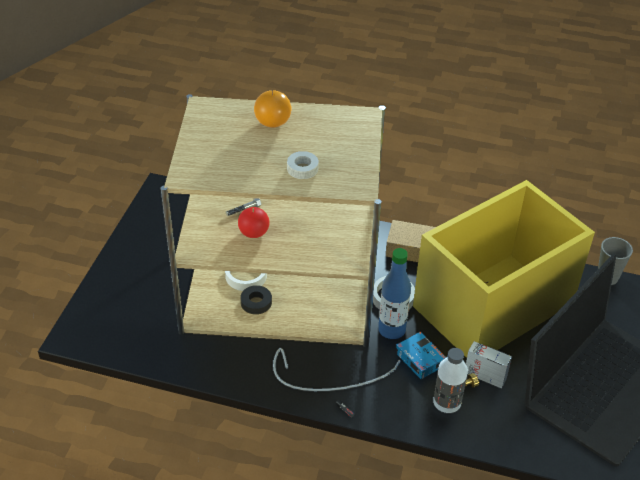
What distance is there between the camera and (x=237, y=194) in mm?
1842

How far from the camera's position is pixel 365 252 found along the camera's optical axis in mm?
2017

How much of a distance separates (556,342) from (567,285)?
20.5 centimetres

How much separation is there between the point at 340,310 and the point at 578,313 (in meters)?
0.504

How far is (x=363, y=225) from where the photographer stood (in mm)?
2074

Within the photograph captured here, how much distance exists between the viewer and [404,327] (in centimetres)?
212.4

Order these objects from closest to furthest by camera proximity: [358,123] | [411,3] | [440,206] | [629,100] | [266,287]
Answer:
[358,123] < [266,287] < [440,206] < [629,100] < [411,3]

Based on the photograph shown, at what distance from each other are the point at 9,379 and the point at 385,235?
1258mm

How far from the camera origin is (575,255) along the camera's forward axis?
207.3 centimetres

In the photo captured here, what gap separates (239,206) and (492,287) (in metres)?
0.550

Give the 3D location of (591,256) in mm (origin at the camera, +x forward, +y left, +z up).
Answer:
(3304, -901, -55)

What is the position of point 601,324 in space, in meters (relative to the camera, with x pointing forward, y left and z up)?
(2.158, -0.610, -0.183)

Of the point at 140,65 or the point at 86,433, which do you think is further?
the point at 140,65

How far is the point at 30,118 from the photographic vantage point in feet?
12.370

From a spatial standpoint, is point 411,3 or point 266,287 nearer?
point 266,287

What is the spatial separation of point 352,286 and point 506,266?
365mm

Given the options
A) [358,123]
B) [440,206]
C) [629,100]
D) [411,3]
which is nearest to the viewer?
[358,123]

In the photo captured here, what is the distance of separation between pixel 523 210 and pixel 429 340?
14.27 inches

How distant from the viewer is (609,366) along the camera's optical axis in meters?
2.075

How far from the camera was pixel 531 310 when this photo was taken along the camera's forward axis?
2103 millimetres

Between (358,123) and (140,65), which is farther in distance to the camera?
(140,65)

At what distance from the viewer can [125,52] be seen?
4.094 m

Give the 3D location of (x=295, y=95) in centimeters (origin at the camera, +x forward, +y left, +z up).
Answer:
(390.7, 9.6, 56.7)
